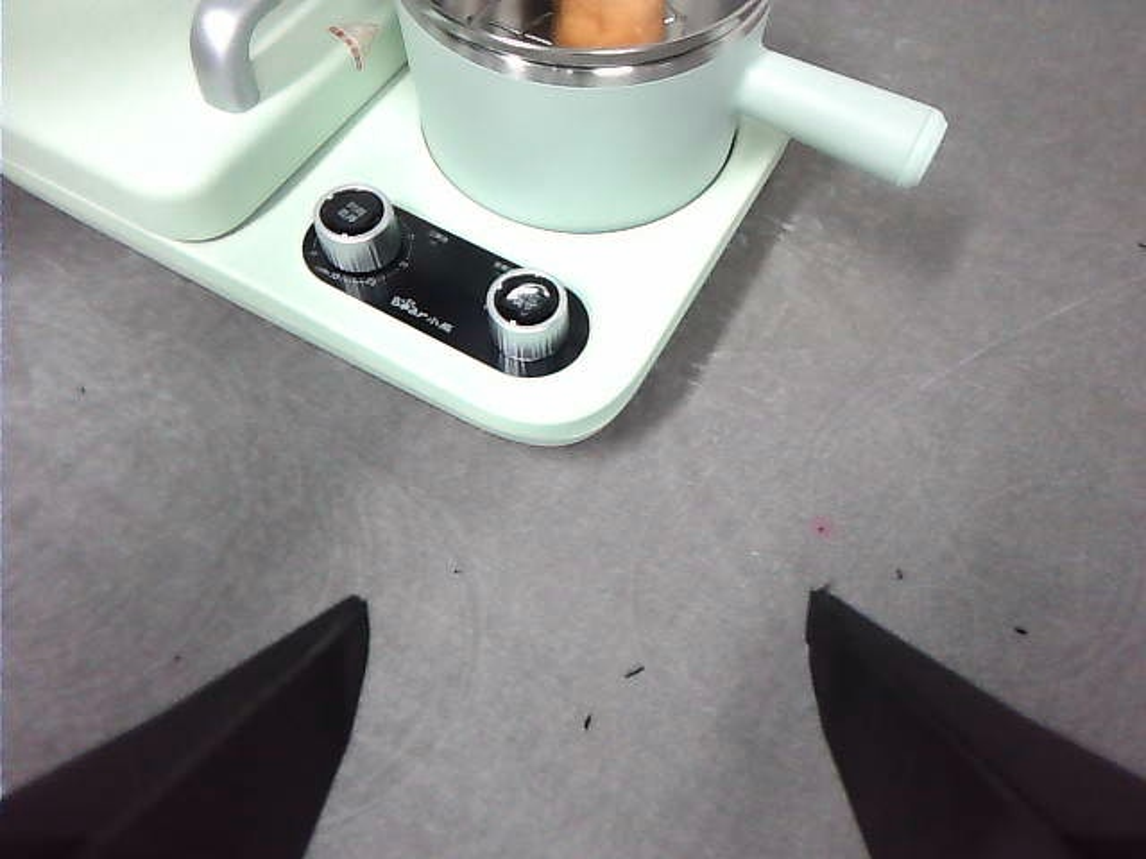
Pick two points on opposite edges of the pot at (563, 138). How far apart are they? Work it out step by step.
Real size ≈ 21.5 cm
Edges: (421, 116), (940, 116)
Size in the image = 940 − 421 = 519 px
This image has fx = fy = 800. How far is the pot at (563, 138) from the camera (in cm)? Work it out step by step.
Depth = focal length × real size ÷ size in the image = 800 × 21.5 ÷ 519 = 33.1 cm
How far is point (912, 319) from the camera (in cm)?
41.6
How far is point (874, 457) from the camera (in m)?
0.38
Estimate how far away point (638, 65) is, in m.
0.29
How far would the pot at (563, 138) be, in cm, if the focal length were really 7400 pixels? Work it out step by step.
Depth = focal length × real size ÷ size in the image = 7400 × 21.5 ÷ 519 = 306.6 cm
